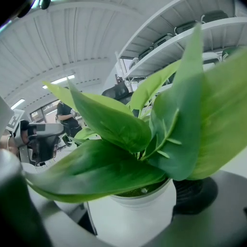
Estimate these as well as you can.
farther from viewpoint the surface at (156, 69) vs the surface at (166, 81)	the surface at (156, 69)
farther from viewpoint the surface at (75, 67) vs the surface at (113, 63)	the surface at (113, 63)
farther from viewpoint the surface at (81, 83) vs the surface at (75, 73)	the surface at (81, 83)
depth of the surface at (91, 74)	3.0 meters
the surface at (113, 63) distance from the surface at (81, 83)	2.2 meters
3D dist the surface at (156, 69) to the surface at (75, 73)	3.2 meters
